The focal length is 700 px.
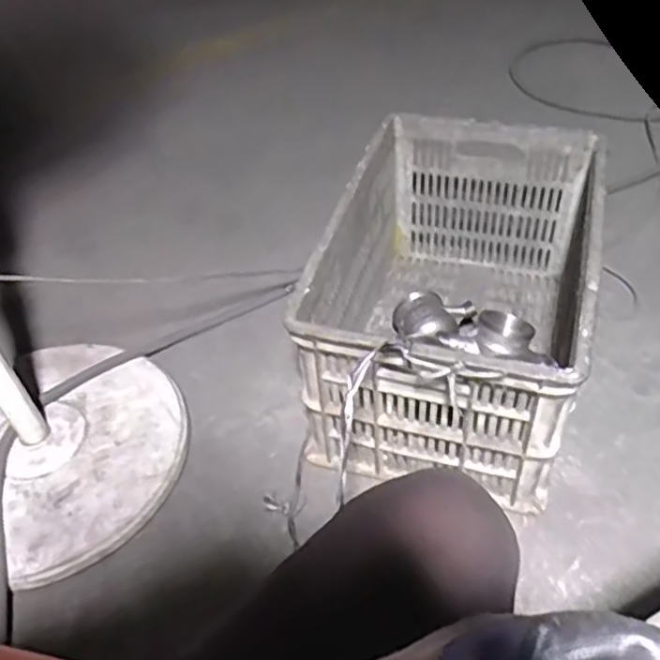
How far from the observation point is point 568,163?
0.96 meters

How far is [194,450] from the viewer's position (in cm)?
93.5

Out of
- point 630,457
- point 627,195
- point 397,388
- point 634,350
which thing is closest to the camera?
point 397,388

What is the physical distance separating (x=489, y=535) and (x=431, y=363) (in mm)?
319

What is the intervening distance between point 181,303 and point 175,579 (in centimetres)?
44.4

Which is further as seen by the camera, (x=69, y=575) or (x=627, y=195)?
(x=627, y=195)

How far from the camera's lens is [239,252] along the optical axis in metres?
1.44

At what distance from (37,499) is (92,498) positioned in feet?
0.22

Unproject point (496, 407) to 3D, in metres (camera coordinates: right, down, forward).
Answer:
(0.177, 0.082, 0.742)

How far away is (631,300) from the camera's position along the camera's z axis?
1081mm

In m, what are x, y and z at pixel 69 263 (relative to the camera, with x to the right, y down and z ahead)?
(-0.472, -0.120, 1.266)

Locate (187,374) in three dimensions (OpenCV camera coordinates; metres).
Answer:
(-0.211, 0.066, 1.028)

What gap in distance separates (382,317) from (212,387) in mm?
281

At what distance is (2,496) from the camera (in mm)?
861

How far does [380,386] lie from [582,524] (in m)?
0.31

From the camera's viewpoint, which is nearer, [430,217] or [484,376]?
[484,376]

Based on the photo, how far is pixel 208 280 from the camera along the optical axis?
112.2 cm

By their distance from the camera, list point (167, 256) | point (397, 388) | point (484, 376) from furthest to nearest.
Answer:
point (167, 256) → point (397, 388) → point (484, 376)

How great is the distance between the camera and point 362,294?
102.2 cm

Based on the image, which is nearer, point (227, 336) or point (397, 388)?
point (397, 388)

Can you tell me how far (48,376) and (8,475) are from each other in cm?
16.8

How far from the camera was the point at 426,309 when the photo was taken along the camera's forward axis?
0.97 m

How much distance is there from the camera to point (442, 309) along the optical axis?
975mm
